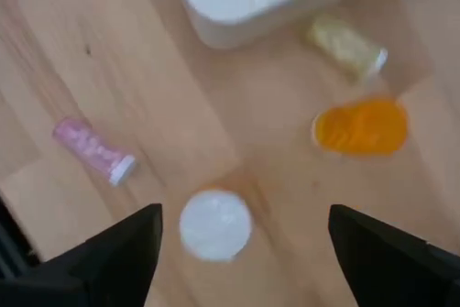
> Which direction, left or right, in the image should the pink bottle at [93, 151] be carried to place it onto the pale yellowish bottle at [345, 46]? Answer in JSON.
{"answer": "right"}
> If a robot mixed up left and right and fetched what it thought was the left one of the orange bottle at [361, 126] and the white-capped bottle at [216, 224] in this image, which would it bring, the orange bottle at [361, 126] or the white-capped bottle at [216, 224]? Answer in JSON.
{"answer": "the orange bottle"}
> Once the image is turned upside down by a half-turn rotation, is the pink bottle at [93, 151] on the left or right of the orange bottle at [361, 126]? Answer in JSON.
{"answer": "right"}
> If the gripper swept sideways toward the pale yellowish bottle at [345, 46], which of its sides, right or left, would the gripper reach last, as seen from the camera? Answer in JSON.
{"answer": "right"}
